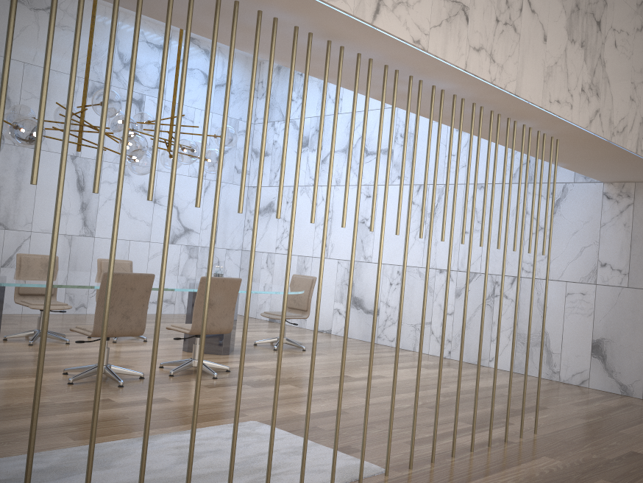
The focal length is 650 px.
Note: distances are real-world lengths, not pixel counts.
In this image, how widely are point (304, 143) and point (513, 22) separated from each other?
7.67 meters

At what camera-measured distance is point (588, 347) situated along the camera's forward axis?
7.84 meters

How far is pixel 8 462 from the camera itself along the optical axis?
3.64 metres

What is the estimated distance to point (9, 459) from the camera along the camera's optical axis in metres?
3.72

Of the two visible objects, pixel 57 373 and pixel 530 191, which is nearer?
pixel 57 373

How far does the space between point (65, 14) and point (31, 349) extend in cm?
563

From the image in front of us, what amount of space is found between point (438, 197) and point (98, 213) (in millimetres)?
5479

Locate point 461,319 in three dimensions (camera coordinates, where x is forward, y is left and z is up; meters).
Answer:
(9.15, -1.97, -1.10)

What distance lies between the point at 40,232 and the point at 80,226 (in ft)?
2.07

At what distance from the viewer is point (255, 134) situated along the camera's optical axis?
12.8 meters

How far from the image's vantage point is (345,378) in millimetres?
7101

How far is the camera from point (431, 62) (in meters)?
3.83

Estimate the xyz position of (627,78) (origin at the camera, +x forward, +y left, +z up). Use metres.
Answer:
(5.69, -2.72, 1.45)

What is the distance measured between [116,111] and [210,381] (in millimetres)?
2759

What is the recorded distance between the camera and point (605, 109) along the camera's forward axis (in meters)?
5.39

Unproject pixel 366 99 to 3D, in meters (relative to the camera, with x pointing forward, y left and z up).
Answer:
(3.71, -0.26, 0.81)

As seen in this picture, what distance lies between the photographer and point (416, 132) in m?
4.04

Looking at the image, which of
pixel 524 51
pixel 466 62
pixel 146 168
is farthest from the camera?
pixel 146 168

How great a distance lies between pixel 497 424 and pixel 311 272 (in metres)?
6.14

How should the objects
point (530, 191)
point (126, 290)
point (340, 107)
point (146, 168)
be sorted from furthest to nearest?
point (340, 107) → point (530, 191) → point (146, 168) → point (126, 290)

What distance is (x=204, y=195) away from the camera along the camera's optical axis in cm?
1215

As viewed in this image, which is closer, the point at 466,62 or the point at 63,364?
the point at 466,62
